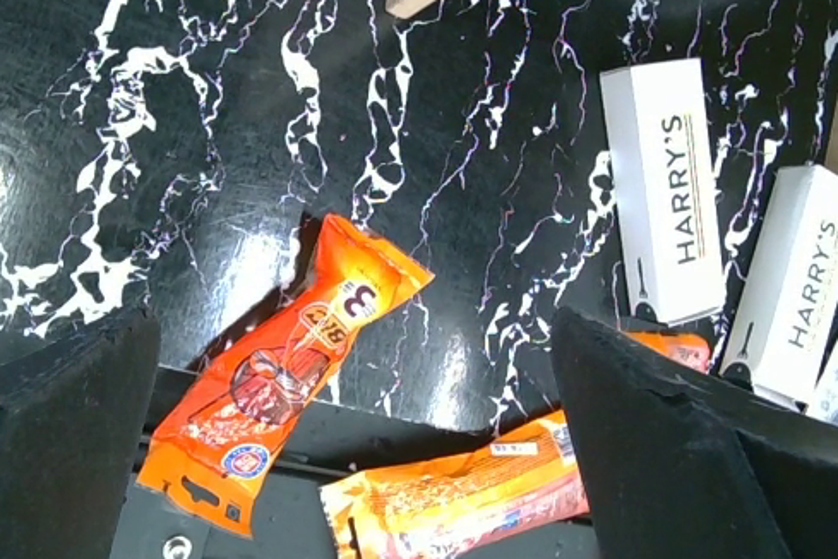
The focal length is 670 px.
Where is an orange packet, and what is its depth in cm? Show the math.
Location: (215, 450)
Opposite edges: (184, 508), (376, 237)
Size in the image = √((376 - 184)² + (508 - 237)²) = 332 px
True size ≈ 17.6 cm
Distance from the camera = focal length × true size / size in the image = 670 × 17.6 / 332 = 35.5 cm
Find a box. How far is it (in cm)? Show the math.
Location: (657, 119)
Opposite edges: (649, 66), (682, 321)
Size in the image = √((682 - 649)² + (321 - 66)²) = 257 px
True size ≈ 16.5 cm
Distance from the camera = focal length × true size / size in the image = 670 × 16.5 / 257 = 43.0 cm
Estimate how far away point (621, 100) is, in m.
0.43
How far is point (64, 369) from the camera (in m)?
0.10
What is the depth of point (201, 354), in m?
0.36
